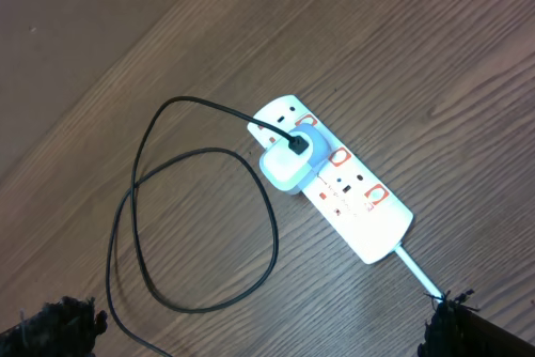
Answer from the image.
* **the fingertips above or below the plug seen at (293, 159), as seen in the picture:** below
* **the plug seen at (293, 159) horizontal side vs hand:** right
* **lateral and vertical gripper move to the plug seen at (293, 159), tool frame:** right 26 millimeters, down 42 millimeters
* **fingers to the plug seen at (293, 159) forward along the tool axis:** 248 millimeters
